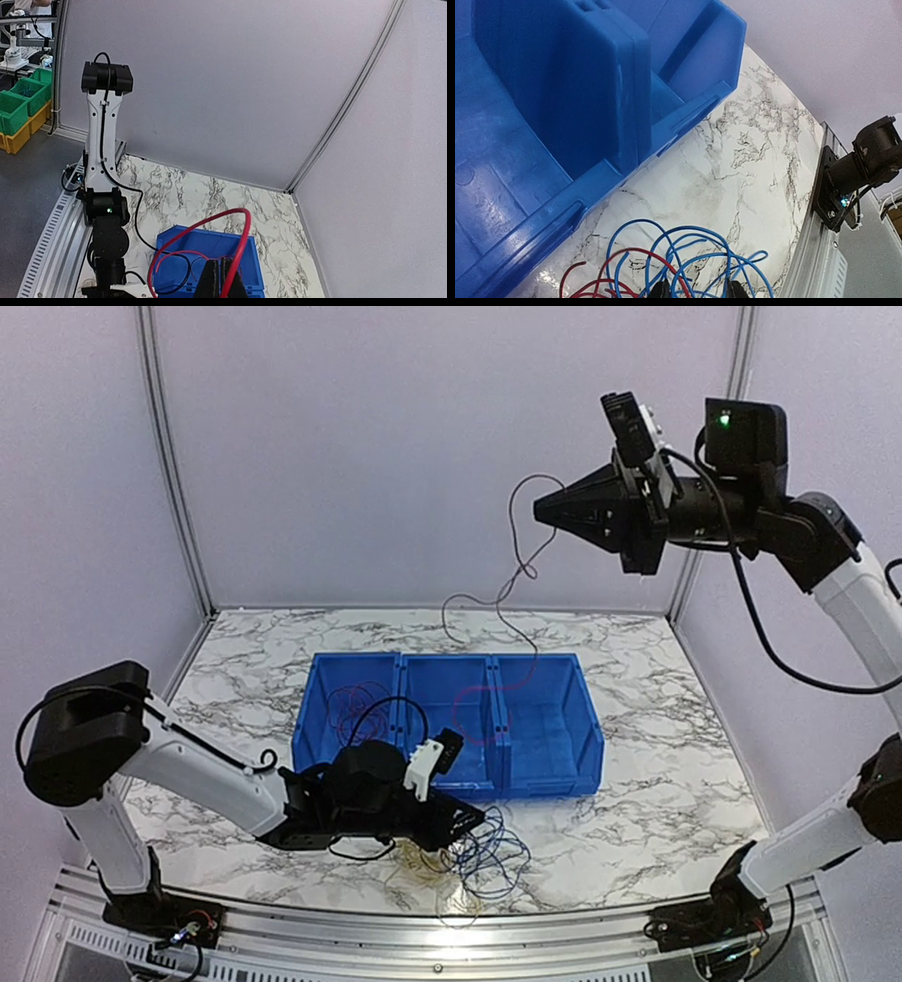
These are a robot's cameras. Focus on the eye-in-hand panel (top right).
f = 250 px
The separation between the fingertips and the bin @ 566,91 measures 116 mm.
